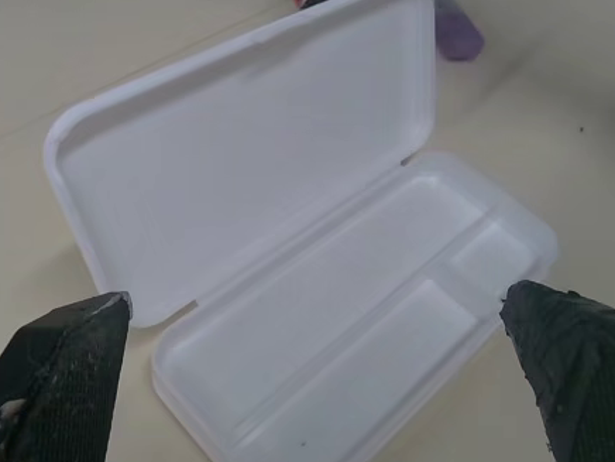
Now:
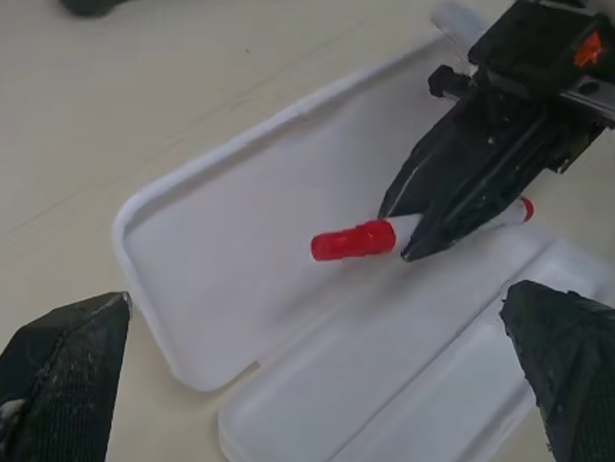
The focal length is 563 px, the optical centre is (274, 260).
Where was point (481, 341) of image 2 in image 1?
[422, 293]
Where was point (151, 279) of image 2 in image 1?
[86, 204]
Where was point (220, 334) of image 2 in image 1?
[159, 270]
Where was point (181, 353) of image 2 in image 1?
[116, 287]
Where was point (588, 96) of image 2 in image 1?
moved
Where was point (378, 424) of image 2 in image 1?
[317, 370]
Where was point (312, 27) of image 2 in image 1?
out of view
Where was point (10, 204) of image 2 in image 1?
out of view
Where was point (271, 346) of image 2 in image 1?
[213, 289]
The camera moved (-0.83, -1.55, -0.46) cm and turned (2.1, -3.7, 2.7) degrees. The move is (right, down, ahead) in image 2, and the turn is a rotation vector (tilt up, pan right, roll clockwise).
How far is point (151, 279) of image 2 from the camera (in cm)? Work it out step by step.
Match in image 1: (86, 204)
Lens distortion: small
Corrected for the turn = (86, 204) rotated by (-2.1, 3.7, -2.7) degrees = (124, 234)
Disparity in y = 234 - 279 = -45 px
Pixels from centre = 234 - 260 = -26 px
Depth = (focal length * move down - pixels from centre * move ahead) / disparity = (563 * (-1.55) - (-26) * (-0.46)) / (-45) = (-872.65 - 11.96) / (-45) = -884.61 / (-45) = 19.7 cm
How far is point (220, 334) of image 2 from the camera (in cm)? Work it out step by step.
Match in image 1: (159, 270)
Lens distortion: small
Corrected for the turn = (159, 270) rotated by (-2.1, 3.7, -2.7) degrees = (197, 295)
Disparity in y = 295 - 334 = -39 px
Pixels from centre = 295 - 260 = 35 px
Depth = (focal length * move down - pixels from centre * move ahead) / disparity = (563 * (-1.55) - 35 * (-0.46)) / (-39) = (-872.65 - (-16.1)) / (-39) = -856.55 / (-39) = 22.0 cm
